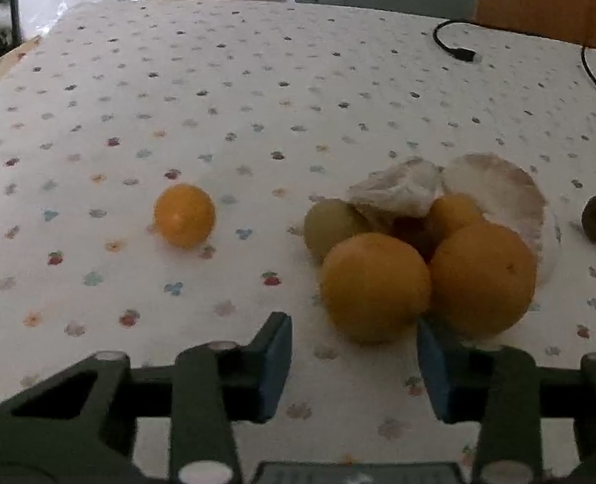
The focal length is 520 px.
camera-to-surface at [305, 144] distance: 10.8 in
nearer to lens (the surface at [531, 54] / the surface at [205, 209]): the surface at [205, 209]
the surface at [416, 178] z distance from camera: 7.4 in
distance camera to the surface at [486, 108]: 13.0 in
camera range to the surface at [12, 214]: 8.1 in
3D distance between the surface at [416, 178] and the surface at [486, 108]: 7.0 in
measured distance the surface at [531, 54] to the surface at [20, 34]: 68.1 in
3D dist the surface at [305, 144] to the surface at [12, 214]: 6.1 in
